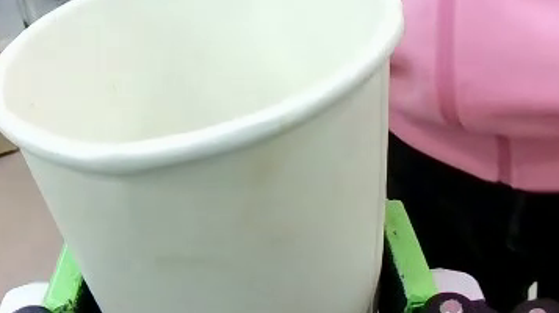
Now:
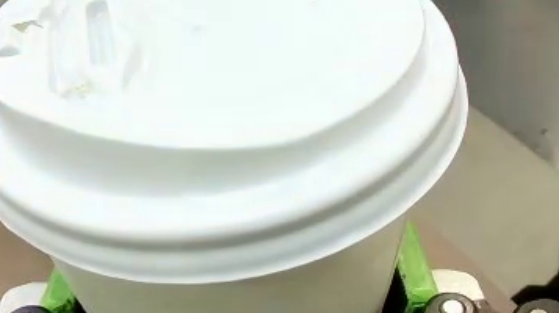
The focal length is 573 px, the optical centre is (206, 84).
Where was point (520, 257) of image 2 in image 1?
out of view
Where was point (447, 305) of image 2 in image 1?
on the gripper
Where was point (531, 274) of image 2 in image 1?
out of view
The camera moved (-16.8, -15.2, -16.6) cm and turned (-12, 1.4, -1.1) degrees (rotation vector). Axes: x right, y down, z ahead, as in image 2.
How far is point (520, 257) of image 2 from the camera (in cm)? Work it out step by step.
Match in image 1: out of view, so can't triangulate
Depth by eye ≈ 144.0 cm
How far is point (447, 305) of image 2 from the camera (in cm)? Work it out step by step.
Match in image 1: it moves with the camera, so can't triangulate
Depth by eye ≈ 9.3 cm
